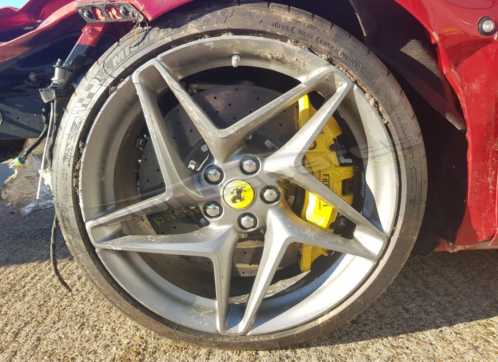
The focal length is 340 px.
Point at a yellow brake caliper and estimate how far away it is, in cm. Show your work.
Pixel: (325, 174)
Endpoints: (308, 97), (309, 269)
Size in pixels = sqrt((309 - 308)**2 + (269 - 97)**2) = 172 px
Actual size ~ 30.7 cm
Distance from the camera = focal length * actual size / size in pixels = 340 * 30.7 / 172 = 60.7 cm
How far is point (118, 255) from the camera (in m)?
0.59
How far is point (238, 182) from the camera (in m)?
0.56
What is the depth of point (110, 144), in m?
0.58
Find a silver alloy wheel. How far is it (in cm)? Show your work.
Pixel: (228, 158)
Endpoints: (79, 178), (395, 202)
Size in pixels = sqrt((395 - 79)**2 + (202 - 178)**2) = 317 px
Actual size ~ 52.7 cm
Distance from the camera = focal length * actual size / size in pixels = 340 * 52.7 / 317 = 56.5 cm
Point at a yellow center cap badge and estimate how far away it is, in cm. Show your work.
Pixel: (238, 194)
Endpoints: (223, 192), (253, 196)
Size in pixels = sqrt((253 - 223)**2 + (196 - 192)**2) = 30 px
Actual size ~ 5.1 cm
Distance from the camera = focal length * actual size / size in pixels = 340 * 5.1 / 30 = 57.8 cm
